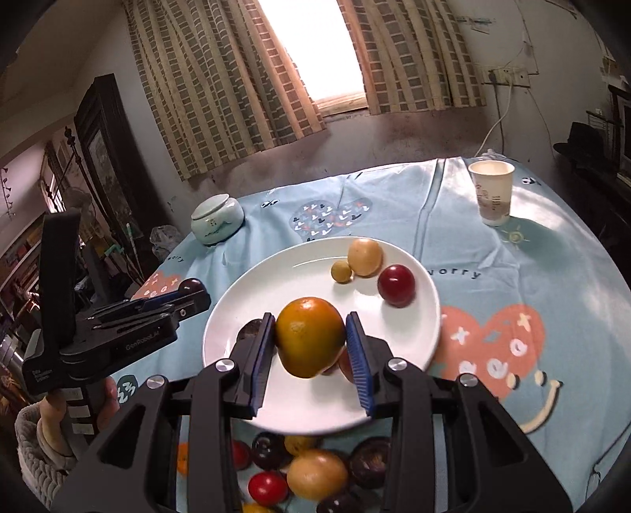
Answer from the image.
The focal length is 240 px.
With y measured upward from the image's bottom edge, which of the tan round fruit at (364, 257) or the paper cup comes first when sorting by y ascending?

the tan round fruit

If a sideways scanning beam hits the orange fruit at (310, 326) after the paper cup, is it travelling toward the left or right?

left

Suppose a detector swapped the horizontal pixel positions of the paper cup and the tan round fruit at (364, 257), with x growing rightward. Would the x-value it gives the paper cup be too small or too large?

too small

